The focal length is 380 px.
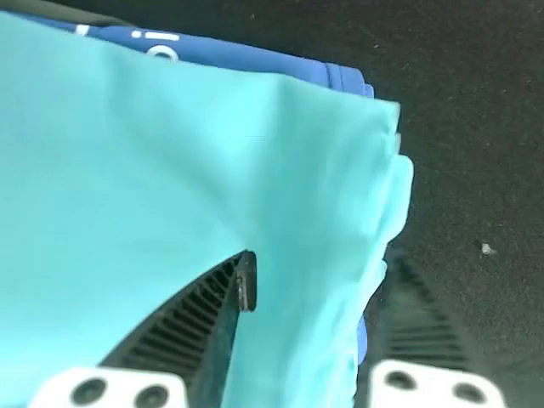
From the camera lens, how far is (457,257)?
234 mm

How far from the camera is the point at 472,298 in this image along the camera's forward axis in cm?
23.6

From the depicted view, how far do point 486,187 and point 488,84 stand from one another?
66 millimetres

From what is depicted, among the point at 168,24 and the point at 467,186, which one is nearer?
the point at 168,24

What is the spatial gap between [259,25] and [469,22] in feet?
0.457

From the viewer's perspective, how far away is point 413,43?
9.13 inches

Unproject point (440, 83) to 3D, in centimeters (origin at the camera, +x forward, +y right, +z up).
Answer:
(23.6, 10.5, 7.0)

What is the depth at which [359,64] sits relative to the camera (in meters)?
0.221

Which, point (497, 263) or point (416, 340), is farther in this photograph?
point (497, 263)

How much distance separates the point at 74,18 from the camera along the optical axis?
177 millimetres

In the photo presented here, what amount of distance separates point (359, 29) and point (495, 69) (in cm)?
9.9

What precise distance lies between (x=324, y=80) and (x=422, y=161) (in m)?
0.088

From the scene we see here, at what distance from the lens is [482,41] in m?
0.247

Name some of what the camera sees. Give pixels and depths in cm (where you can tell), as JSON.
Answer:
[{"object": "teal shirt", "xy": [153, 171]}, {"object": "blue shirt", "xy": [256, 59], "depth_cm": 18.0}]

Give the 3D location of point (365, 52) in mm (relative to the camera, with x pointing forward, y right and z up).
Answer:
(222, 56, 84)

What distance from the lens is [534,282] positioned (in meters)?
0.253

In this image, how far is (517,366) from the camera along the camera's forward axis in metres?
0.246

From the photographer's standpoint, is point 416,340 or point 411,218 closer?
point 416,340
